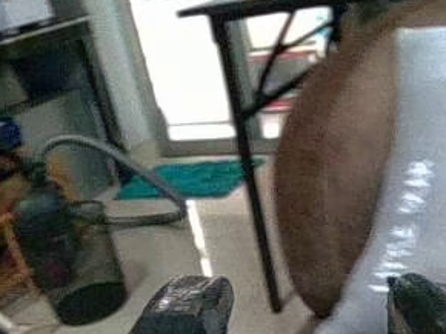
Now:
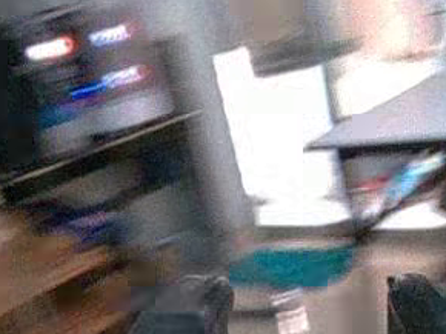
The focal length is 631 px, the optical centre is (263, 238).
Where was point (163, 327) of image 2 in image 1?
on the gripper
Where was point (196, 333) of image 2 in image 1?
on the gripper
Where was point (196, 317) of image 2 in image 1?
on the gripper
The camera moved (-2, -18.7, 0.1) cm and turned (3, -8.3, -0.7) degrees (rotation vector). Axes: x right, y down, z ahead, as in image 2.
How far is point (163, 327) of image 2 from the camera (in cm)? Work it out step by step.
Match in image 1: it moves with the camera, so can't triangulate
Estimated depth ≈ 7.5 cm
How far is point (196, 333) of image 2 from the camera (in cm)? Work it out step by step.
Match in image 1: it moves with the camera, so can't triangulate
Estimated depth ≈ 7.3 cm
